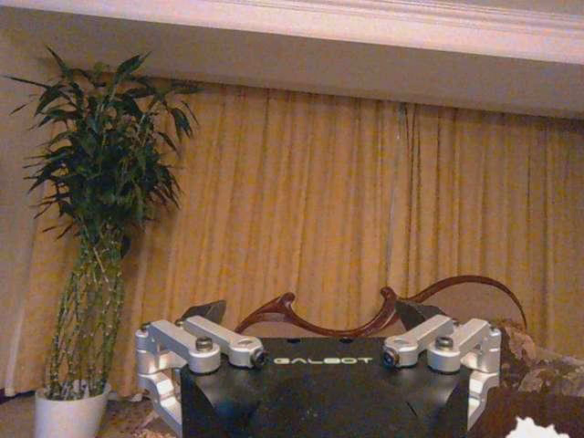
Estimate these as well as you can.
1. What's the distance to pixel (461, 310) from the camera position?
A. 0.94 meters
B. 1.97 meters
B
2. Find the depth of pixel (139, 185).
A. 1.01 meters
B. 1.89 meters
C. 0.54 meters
B
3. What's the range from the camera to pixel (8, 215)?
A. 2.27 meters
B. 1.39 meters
A
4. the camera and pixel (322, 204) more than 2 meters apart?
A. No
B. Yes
B
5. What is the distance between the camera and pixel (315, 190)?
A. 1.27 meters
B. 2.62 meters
B
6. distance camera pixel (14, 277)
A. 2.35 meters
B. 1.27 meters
A
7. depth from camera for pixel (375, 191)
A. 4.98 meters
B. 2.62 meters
B
